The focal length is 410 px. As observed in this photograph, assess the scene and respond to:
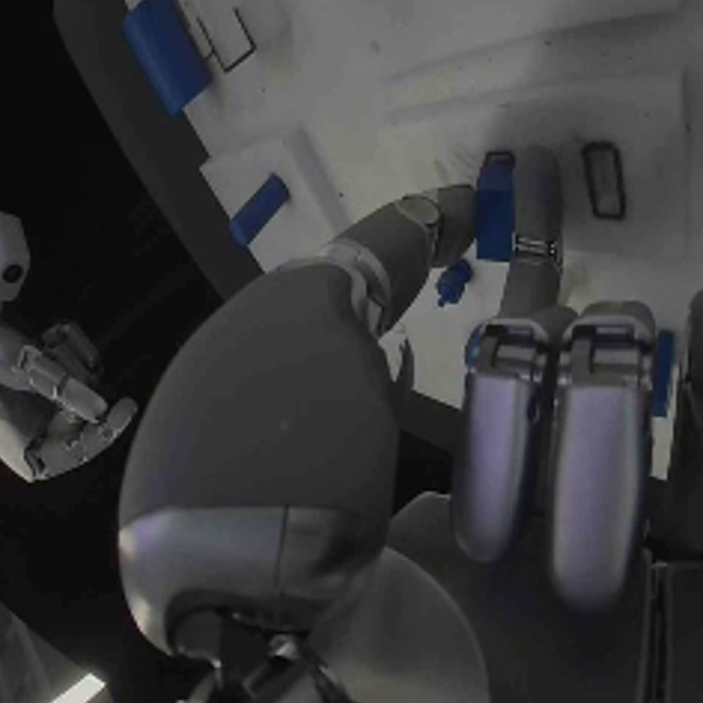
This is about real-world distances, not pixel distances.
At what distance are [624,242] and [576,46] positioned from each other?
0.057 metres

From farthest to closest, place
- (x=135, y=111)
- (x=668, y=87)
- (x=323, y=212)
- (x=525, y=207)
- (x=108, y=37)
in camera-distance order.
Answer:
(x=135, y=111) > (x=108, y=37) > (x=323, y=212) > (x=525, y=207) > (x=668, y=87)

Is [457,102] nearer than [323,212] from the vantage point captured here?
Yes

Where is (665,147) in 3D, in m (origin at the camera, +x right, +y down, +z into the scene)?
(0.086, -0.043, 0.081)

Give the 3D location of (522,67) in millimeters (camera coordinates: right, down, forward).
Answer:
(52, -72, 105)

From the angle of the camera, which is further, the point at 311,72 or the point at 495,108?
the point at 311,72

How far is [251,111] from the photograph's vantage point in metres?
0.233

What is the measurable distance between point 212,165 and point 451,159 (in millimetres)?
222

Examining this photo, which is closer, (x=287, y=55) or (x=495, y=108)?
(x=495, y=108)

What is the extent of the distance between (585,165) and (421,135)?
0.064m

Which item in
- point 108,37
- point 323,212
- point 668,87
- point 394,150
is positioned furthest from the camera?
point 108,37

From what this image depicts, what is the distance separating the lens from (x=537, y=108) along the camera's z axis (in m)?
0.103

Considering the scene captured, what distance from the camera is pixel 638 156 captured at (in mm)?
89

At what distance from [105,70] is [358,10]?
1.573 ft

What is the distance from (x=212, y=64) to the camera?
226mm

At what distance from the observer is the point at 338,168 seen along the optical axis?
0.212 m

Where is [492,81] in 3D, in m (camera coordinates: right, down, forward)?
(0.046, -0.072, 0.116)

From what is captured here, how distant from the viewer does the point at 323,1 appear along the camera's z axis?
0.140m

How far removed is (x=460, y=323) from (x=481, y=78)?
13.4 centimetres

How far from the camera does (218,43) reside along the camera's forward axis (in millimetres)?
174

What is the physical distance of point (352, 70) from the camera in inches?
6.12

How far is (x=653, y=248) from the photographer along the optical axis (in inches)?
4.15

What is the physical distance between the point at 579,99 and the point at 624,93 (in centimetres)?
1.4
